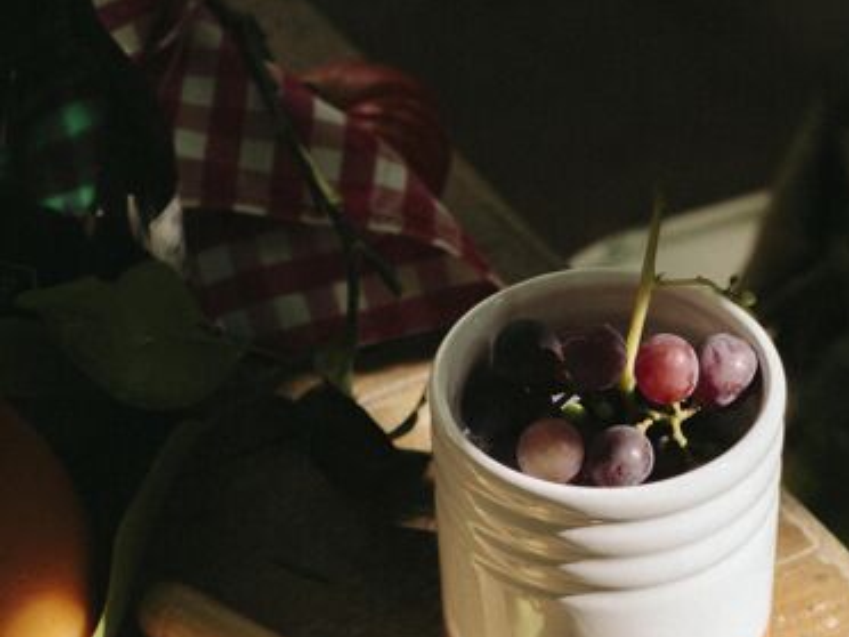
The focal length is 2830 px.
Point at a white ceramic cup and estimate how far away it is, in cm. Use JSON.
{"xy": [603, 558], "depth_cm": 73.7}
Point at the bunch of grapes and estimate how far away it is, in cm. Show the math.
Pixel: (608, 402)
Opposite edges: (462, 405), (758, 398)
Apparent size = √((758 - 462)² + (405 - 398)²) = 296 px
True size ≈ 7.9 cm
Distance from the camera = focal length · true size / apparent size = 2830 · 7.9 / 296 = 75.5 cm
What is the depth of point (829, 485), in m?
1.111
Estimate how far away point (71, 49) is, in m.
0.843
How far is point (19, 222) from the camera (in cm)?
86.7
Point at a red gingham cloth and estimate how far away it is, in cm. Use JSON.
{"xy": [256, 174], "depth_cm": 95.9}
